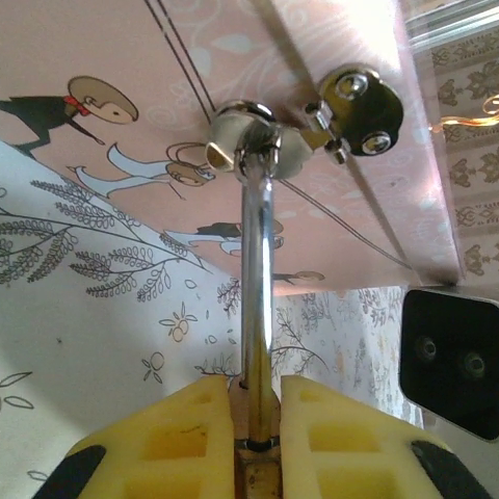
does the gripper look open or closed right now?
it's mostly closed, with just a narrow gap between the jaws.

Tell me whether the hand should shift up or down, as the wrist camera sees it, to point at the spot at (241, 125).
Up

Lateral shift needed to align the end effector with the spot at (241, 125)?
3 mm left

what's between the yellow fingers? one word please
rod

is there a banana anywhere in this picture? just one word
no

